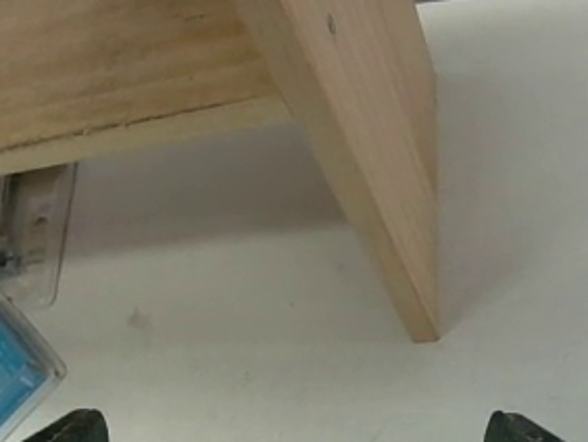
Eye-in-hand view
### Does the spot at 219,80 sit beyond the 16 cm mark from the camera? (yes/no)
yes

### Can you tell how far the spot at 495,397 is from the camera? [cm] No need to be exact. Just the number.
43

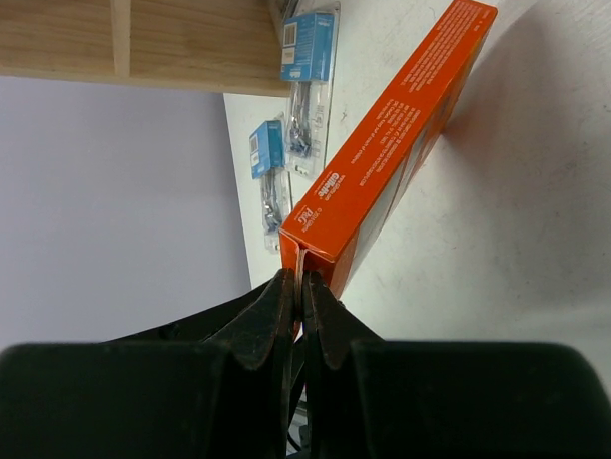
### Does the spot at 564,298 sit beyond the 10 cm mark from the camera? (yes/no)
yes

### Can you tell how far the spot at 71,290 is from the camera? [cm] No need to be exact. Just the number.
65

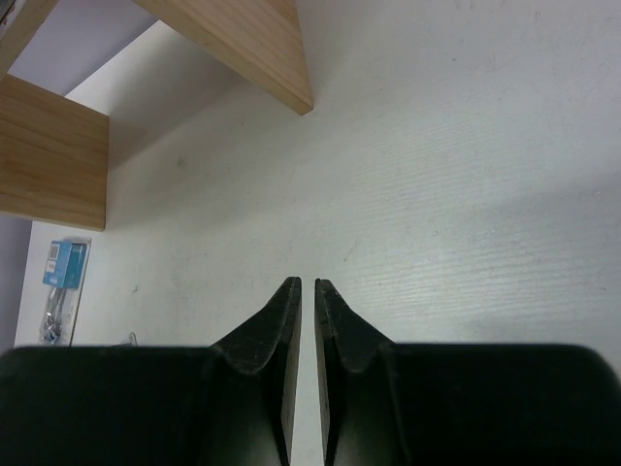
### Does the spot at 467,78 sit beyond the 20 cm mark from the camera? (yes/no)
yes

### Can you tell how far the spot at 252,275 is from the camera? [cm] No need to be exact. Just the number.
37

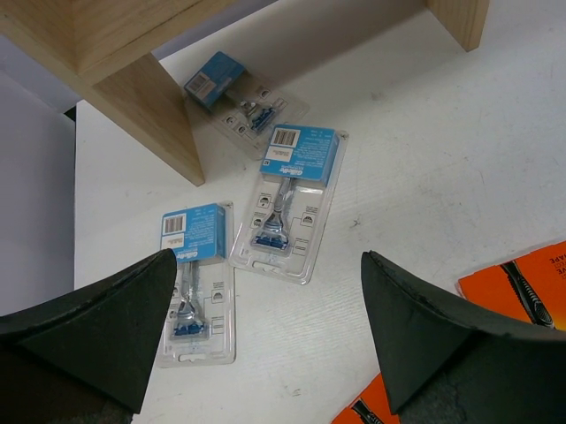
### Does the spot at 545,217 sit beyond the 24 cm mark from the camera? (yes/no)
yes

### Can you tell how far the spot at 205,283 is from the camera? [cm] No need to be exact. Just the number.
42

